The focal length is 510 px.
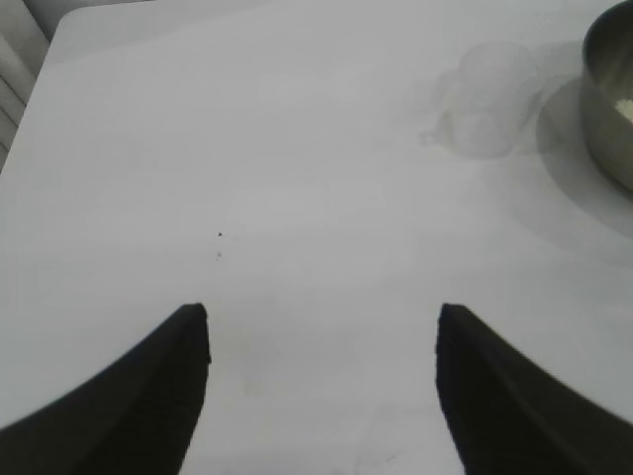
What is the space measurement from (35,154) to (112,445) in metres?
0.472

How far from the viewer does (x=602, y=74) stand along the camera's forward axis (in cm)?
45.6

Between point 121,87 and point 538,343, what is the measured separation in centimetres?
44.6

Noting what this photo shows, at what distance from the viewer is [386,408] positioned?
12.97 inches

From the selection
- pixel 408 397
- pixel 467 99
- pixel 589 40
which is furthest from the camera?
pixel 467 99

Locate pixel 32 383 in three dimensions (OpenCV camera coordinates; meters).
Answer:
(-0.196, 0.107, 0.348)

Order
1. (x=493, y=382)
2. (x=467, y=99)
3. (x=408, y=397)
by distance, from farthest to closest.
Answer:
(x=467, y=99), (x=408, y=397), (x=493, y=382)

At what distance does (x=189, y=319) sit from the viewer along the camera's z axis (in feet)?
0.353

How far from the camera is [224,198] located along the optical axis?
432 millimetres

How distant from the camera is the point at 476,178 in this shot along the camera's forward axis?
1.427 ft

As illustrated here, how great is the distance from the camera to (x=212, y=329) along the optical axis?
1.199 feet

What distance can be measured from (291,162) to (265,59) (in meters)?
0.147

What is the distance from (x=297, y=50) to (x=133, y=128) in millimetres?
187

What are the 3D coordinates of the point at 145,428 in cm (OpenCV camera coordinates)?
(-2.9, 3.3, 8.4)

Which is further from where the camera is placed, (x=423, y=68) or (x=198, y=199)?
(x=423, y=68)

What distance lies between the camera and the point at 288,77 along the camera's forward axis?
51.8 centimetres

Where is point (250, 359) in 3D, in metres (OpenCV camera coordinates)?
(-0.049, 0.093, 0.351)

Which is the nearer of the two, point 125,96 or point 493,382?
point 493,382

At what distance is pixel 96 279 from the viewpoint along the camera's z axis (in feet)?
1.286

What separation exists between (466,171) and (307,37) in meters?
0.240

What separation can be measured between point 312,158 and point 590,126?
0.740ft

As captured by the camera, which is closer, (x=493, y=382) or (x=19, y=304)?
(x=493, y=382)

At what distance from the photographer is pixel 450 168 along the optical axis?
443 millimetres
